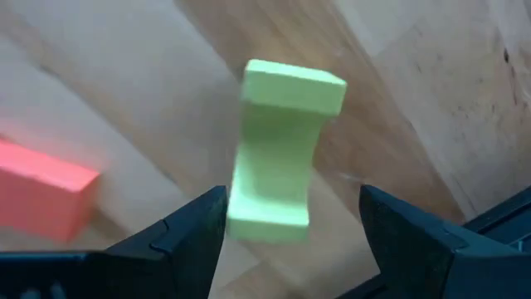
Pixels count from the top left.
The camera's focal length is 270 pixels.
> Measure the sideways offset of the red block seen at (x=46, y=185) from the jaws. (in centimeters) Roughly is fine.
Left: 10cm
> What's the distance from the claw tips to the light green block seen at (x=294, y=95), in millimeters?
About 45mm
